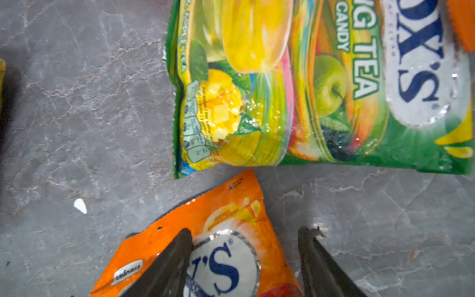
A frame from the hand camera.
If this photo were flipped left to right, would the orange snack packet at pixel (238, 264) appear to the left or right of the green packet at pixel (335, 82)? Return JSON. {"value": "right"}
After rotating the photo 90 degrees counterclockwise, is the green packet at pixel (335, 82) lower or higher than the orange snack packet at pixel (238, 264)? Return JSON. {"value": "higher"}
